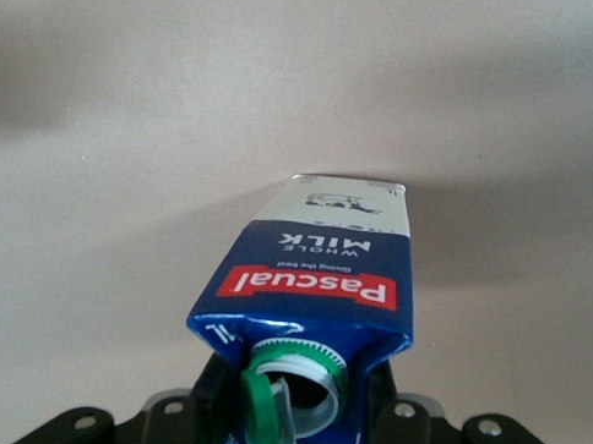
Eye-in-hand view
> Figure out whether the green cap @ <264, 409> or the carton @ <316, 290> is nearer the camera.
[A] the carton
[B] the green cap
B
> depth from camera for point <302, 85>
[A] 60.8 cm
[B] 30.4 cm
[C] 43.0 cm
B
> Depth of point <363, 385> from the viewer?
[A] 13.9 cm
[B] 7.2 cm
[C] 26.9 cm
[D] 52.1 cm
A
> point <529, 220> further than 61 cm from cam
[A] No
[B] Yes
A
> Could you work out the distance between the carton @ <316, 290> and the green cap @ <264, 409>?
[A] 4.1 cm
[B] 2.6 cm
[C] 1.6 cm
A
